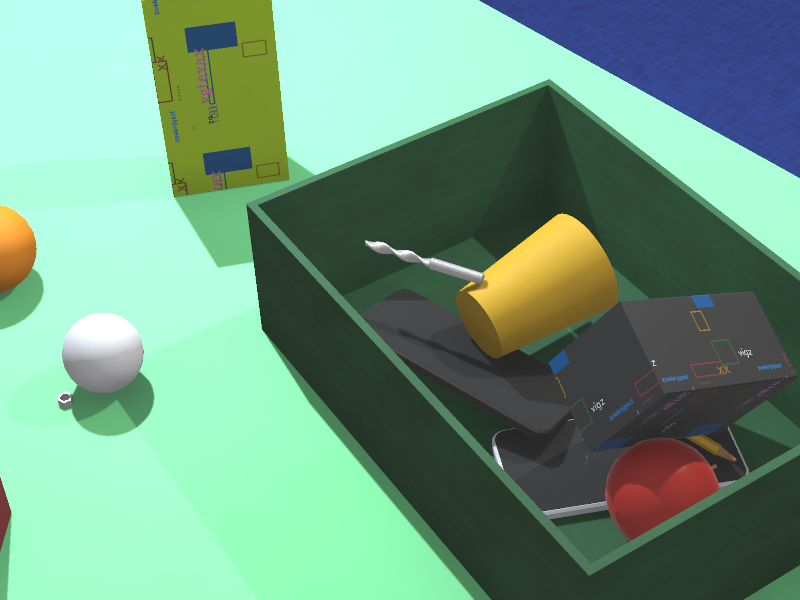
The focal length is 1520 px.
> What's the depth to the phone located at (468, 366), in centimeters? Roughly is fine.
The camera is 104 cm from the phone located at (468, 366).
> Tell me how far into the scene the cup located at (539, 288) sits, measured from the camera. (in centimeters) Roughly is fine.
102 cm.
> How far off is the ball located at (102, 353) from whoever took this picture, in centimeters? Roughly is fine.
It's 104 cm away.
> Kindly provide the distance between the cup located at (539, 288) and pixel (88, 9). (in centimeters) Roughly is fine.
My estimate is 65 cm.
